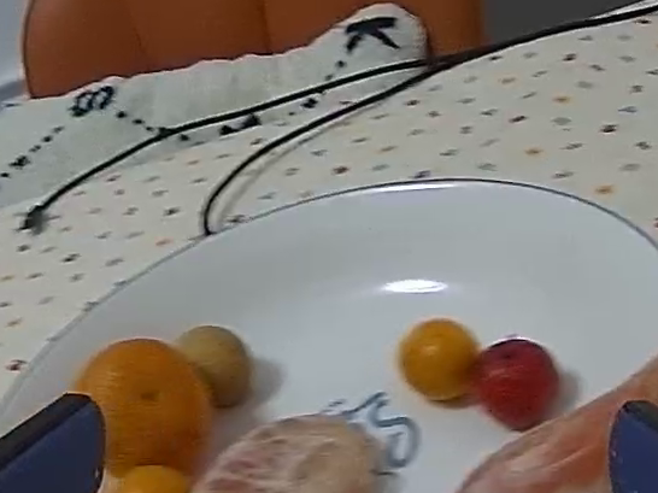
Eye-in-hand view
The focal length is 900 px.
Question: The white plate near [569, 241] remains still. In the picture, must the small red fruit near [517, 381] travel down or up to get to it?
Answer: Up

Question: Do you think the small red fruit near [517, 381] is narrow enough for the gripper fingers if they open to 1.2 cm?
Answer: No

